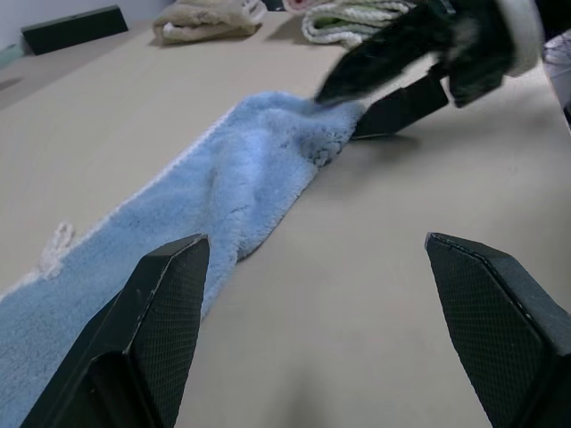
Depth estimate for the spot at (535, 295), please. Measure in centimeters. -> 6.5 centimeters
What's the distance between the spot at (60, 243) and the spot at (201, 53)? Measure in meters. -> 0.360 meters
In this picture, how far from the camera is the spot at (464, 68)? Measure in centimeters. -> 20.0 centimeters
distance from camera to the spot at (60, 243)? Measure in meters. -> 0.220 meters
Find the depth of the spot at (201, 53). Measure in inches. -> 19.1 inches
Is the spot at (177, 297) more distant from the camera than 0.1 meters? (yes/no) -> No
